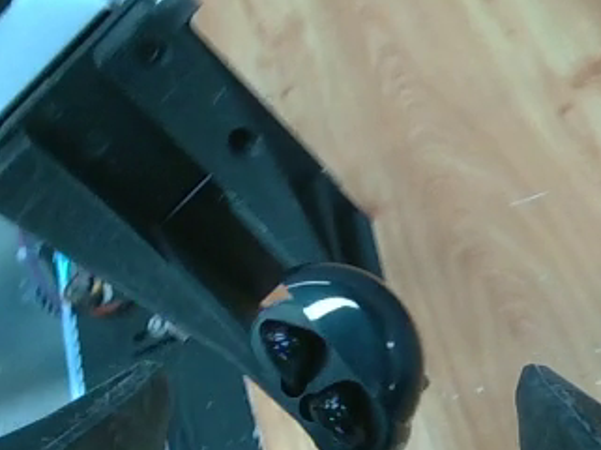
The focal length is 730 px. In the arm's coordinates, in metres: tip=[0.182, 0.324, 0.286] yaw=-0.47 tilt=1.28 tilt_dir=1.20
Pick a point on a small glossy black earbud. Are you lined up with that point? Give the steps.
Small glossy black earbud: pixel (337, 344)
Spot straight below the gripper: (362, 399)
Error right in the image: about -0.003 m
Error up in the image: about 0.011 m
Image right, in the arm's axes = (cos(yaw), sin(yaw)) = (cos(-0.47), sin(-0.47)) = (0.892, -0.453)
Image up, in the arm's axes = (-sin(yaw), cos(yaw)) = (0.453, 0.892)
Move = error right * image right + error up * image up = -0.003 * (0.892, -0.453) + 0.011 * (0.453, 0.892) = (0.002, 0.011) m
Goal = tip + move = (0.182, 0.324) + (0.002, 0.011) = (0.184, 0.335) m
Distance to move = sqrt(0.002^2 + 0.011^2) = 0.011 m
Lined up (within 0.02 m)? 0.011 < 0.02, so yes
